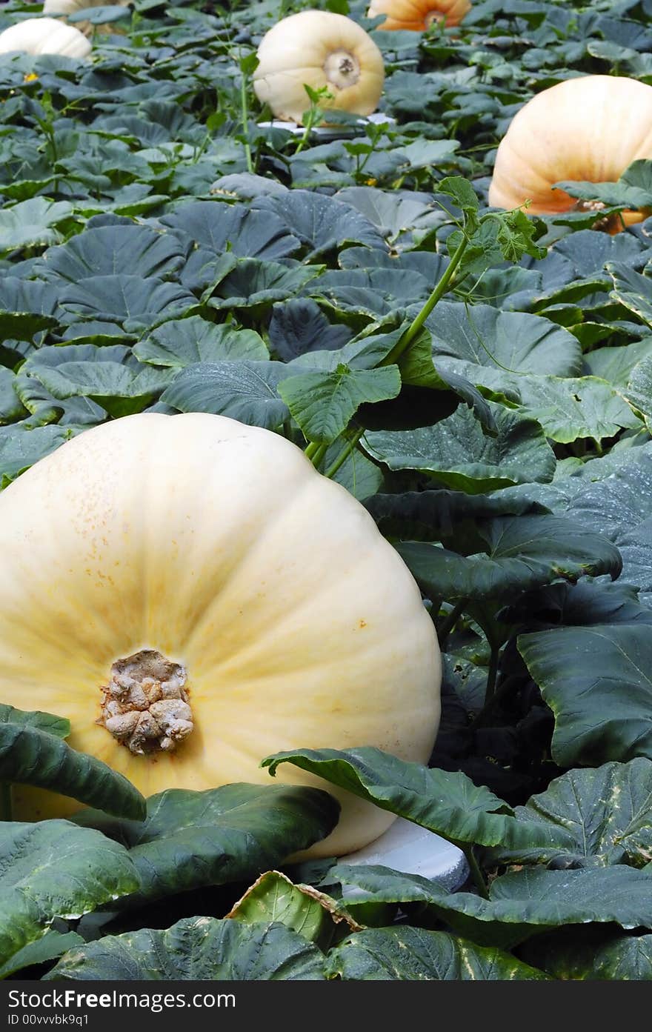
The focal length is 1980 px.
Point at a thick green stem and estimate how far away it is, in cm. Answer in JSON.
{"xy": [428, 306], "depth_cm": 286.2}
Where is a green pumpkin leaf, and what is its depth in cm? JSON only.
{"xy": [419, 793], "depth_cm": 257.8}
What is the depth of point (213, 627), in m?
2.795
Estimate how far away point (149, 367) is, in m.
4.185
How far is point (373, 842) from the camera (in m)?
2.821
